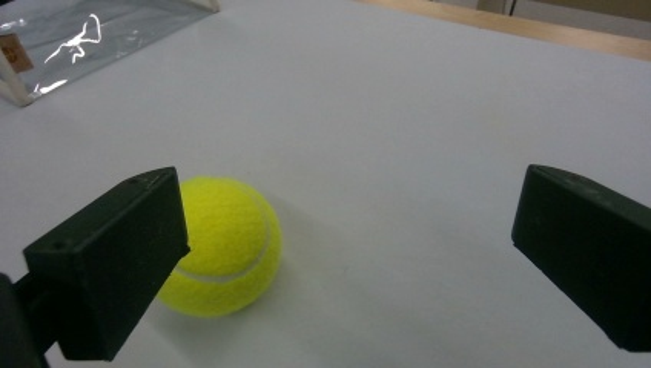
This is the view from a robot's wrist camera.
[INFO] deeper object, pixel <521, 239> vs pixel <598, 16>: pixel <598, 16>
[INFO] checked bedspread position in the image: Not in the image
[INFO] pixel <102, 213>/pixel <42, 85> farther from lens: pixel <42, 85>
[INFO] ball in frame: Yes
